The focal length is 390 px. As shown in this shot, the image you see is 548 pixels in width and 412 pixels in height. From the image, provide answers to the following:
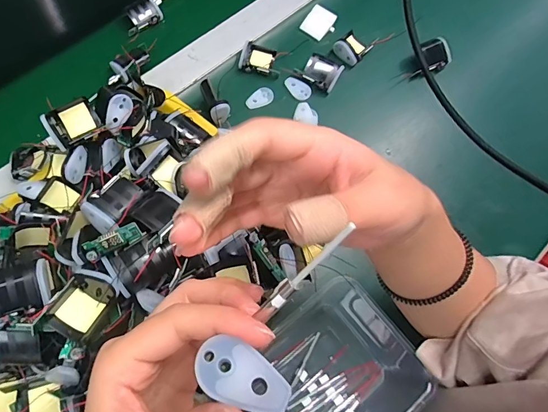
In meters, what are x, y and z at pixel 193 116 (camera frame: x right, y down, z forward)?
(-0.089, -0.097, 0.408)

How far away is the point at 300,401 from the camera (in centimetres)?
36.1

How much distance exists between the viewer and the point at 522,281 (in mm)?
294

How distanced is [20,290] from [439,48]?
0.52m

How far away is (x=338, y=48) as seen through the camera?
1.610 ft

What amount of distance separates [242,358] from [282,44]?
1.425 feet

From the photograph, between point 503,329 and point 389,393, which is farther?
point 389,393

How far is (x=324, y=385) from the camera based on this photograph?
367mm

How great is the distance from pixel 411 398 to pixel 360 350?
0.176 feet

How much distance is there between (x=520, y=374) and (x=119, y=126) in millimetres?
353

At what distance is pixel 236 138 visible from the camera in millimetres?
151

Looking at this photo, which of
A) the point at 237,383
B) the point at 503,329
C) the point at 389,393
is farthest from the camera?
the point at 389,393

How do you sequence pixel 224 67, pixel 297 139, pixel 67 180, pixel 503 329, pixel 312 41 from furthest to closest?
1. pixel 312 41
2. pixel 224 67
3. pixel 67 180
4. pixel 503 329
5. pixel 297 139

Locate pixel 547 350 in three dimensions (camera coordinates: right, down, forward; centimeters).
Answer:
(15.8, 8.3, 26.1)

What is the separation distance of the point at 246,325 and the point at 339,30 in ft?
1.52

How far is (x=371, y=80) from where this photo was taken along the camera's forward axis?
0.50m

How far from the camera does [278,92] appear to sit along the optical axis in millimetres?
473

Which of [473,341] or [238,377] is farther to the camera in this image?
[473,341]

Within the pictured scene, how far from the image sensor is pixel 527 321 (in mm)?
283

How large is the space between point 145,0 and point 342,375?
0.48 m

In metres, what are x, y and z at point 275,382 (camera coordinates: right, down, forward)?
(-0.001, 0.062, 0.146)

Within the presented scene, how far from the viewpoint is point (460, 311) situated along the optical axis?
321 millimetres

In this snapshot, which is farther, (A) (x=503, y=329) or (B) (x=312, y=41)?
(B) (x=312, y=41)
